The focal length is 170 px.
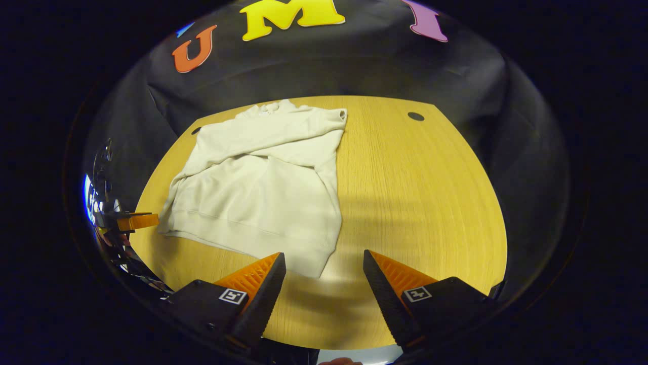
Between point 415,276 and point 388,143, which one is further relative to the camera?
point 388,143

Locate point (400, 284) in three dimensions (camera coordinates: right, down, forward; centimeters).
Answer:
(5.1, 7.4, 8.1)

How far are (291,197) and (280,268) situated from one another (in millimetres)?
153

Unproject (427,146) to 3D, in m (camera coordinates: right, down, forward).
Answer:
(0.251, -0.110, 0.328)

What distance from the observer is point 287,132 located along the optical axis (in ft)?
1.202

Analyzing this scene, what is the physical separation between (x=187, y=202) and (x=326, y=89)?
1.931 feet

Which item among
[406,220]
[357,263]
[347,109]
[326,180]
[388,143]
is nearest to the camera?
[357,263]

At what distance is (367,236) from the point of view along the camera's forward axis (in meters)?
0.227

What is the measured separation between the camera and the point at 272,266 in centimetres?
11.8

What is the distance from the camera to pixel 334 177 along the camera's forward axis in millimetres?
286

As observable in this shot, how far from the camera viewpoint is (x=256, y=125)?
40.8cm

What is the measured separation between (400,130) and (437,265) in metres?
0.361

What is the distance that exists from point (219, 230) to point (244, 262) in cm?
7.9

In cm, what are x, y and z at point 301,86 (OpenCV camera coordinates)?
(-8.2, -41.4, 48.3)

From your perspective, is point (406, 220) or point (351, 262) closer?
point (351, 262)

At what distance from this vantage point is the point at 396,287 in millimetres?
79

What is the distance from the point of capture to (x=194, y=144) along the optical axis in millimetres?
456

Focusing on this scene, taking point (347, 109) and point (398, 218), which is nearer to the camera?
point (398, 218)

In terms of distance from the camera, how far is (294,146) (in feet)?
1.102

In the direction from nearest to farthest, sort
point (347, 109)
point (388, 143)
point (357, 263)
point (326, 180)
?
point (357, 263) → point (326, 180) → point (388, 143) → point (347, 109)

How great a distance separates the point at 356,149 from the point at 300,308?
0.347 meters

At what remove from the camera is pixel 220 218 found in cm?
24.6

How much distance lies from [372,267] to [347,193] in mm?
171
